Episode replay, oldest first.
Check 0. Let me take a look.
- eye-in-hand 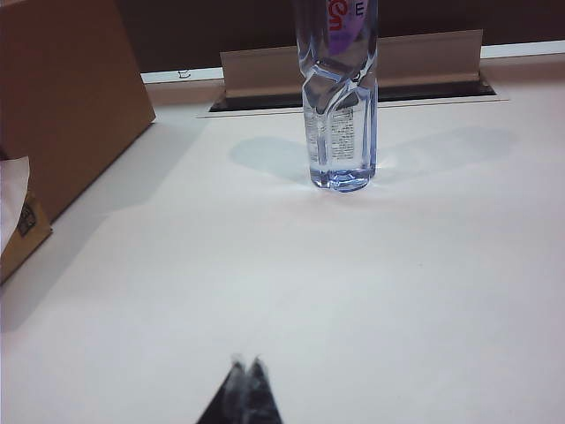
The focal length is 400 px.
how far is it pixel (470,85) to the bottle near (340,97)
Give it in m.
It comes to 0.294 metres.
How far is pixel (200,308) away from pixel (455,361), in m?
I get 0.161 metres.
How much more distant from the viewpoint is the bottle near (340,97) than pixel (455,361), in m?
The bottle near (340,97) is 0.096 metres farther back.
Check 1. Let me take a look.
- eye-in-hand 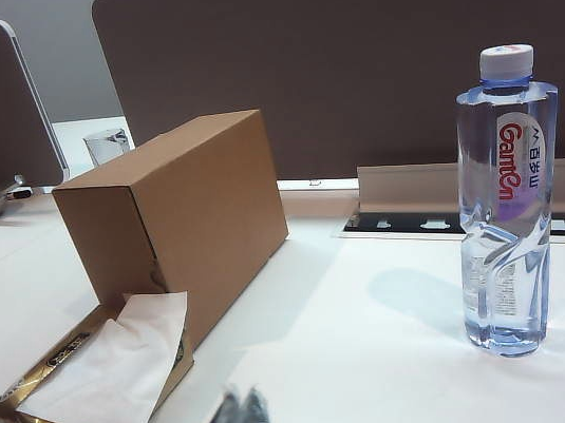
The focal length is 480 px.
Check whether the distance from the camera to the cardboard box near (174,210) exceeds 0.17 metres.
Yep.
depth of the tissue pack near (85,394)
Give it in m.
That's 0.349 metres.
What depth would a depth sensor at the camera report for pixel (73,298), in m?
0.609 metres, roughly.
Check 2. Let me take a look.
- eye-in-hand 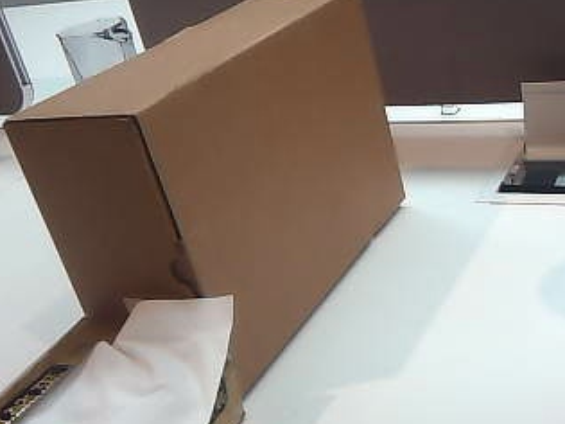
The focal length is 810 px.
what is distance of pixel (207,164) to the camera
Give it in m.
Its depth is about 0.432 metres.
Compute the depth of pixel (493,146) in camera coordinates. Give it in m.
The depth is 0.696 metres.
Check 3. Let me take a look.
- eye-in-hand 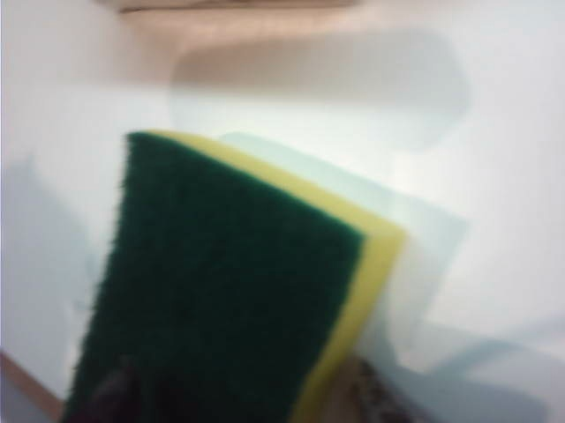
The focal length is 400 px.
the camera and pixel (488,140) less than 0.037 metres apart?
Nope.
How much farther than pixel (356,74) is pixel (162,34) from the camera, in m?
Looks like 0.038 metres.
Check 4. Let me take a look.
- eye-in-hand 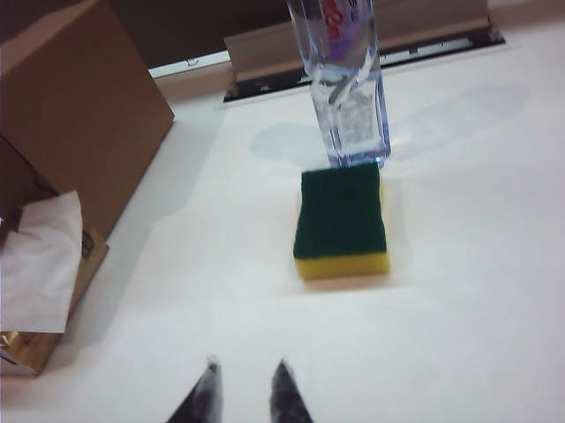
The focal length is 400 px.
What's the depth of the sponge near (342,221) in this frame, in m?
The depth is 0.312 metres.
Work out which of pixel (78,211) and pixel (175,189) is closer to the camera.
Pixel (78,211) is closer to the camera.
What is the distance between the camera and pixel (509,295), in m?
About 0.262 metres.
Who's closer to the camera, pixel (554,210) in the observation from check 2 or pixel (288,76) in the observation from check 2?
Pixel (288,76) in the observation from check 2 is closest.
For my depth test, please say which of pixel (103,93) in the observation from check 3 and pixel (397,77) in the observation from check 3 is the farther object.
Pixel (103,93) in the observation from check 3 is more distant.
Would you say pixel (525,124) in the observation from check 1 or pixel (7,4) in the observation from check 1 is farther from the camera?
Pixel (7,4) in the observation from check 1 sits farther back.
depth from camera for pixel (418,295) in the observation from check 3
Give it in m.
Depth: 0.094 metres.
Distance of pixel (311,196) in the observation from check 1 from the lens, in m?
It's 0.762 metres away.
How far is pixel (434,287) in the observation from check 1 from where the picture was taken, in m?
It's roughly 0.480 metres from the lens.
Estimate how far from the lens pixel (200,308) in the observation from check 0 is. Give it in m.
Pixel (200,308) in the observation from check 0 sits about 0.273 metres away.
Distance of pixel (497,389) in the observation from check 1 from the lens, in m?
Close to 0.351 metres.
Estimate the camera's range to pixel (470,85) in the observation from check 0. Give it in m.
Looks like 0.523 metres.
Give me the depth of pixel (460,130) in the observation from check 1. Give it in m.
0.331 metres, roughly.
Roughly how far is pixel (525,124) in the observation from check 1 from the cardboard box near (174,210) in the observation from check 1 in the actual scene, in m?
Straight line: 0.282 metres.
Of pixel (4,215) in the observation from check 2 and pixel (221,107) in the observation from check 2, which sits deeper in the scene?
Pixel (4,215) in the observation from check 2, I'd say.
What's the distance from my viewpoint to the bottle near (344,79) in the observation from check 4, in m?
Approximately 0.321 metres.
